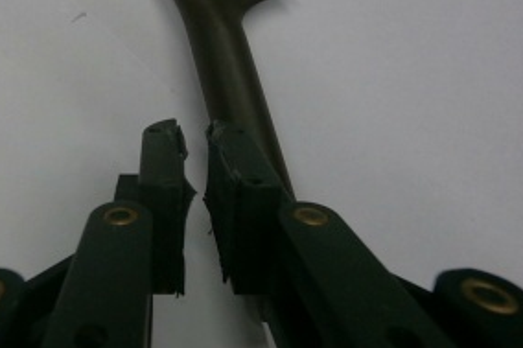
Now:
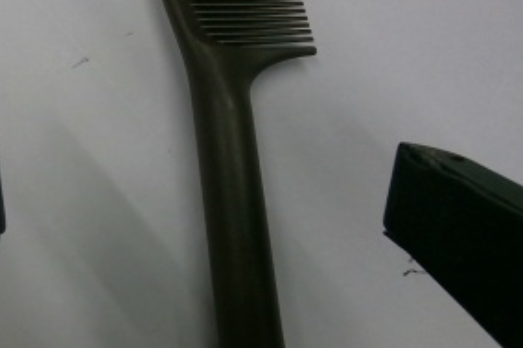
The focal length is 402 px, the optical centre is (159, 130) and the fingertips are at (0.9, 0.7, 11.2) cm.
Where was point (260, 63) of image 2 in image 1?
[248, 0]
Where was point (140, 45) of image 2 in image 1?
out of view
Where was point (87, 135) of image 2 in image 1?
[91, 80]
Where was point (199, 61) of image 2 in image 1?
out of view
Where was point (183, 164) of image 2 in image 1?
[187, 100]
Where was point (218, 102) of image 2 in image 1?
[212, 29]
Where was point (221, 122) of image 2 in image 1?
[217, 44]
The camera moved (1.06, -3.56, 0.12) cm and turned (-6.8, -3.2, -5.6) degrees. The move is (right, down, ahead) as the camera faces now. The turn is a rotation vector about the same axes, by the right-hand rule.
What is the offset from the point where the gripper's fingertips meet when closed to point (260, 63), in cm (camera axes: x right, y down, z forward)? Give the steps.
Same point in image 1: (248, 0)
Lens distortion: small
With the camera's turn undone = (248, 0) rotated by (6.8, 3.2, 5.6) degrees = (292, -46)
Shift in y = -46 - 63 = -109 px
Pixels from centre = -46 - 130 = -176 px
Depth = (focal length * move down - pixels from centre * move ahead) / shift = (402 * (-3.56) - (-176) * 0.12) / (-109) = (-1431.12 - (-21.12)) / (-109) = -1410 / (-109) = 12.9 cm
Right of the camera = (x - centre x) * depth / focal length = (260 - 159) * 12.9 / 402 = 3.2 cm
Down from the camera = (y - centre y) * depth / focal length = (63 - 130) * 12.9 / 402 = -2.2 cm
From the fingertips = (right, down, depth) - fingertips = (3.2, -2.2, 12.9) - (0.9, 0.7, 11.2) = (2.3, -2.9, 1.7) cm
Is that point where the fingertips would close? no
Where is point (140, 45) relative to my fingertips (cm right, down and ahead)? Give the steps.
Same point in image 1: out of view, so can't triangulate
Estimated depth: about 13.6 cm
Right of the camera = (x - centre x) * depth / focal length = (140 - 159) * 13.6 / 402 = -0.6 cm
Down from the camera = (y - centre y) * depth / focal length = (45 - 130) * 13.6 / 402 = -2.9 cm
From the fingertips = (right, down, depth) - fingertips = (-0.6, -2.9, 13.6) - (0.9, 0.7, 11.2) = (-1.5, -3.6, 2.4) cm
Is that point where the fingertips would close? no
